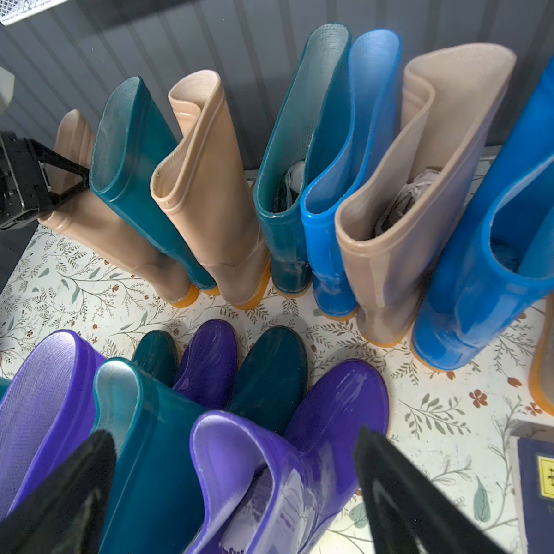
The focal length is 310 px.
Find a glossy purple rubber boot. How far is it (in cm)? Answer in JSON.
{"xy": [279, 485], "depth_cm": 13.5}
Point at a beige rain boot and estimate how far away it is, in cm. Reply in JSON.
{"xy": [202, 193], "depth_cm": 28.4}
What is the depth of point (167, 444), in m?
0.18
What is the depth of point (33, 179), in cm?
27.6
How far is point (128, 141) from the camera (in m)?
0.30
